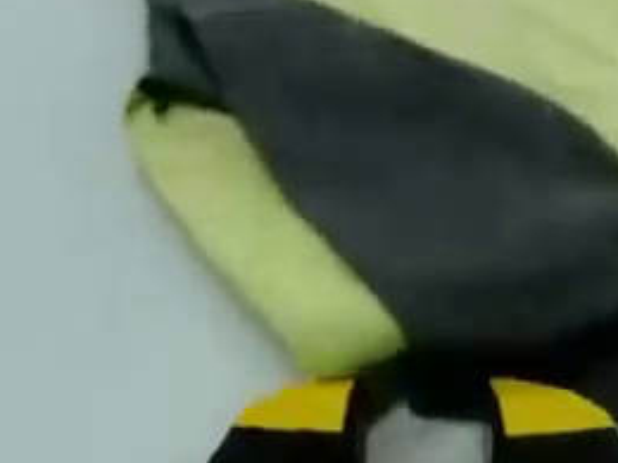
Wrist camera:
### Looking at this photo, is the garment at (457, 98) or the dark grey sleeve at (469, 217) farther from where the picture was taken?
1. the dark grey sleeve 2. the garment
2

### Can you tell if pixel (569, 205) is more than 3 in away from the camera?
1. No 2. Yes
2

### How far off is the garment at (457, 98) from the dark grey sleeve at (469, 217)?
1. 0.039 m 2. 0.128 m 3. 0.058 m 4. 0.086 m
3

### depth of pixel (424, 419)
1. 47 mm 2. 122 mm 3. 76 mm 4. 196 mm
2

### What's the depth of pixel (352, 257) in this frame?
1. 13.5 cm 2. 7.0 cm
1

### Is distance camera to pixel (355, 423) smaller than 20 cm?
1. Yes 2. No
1

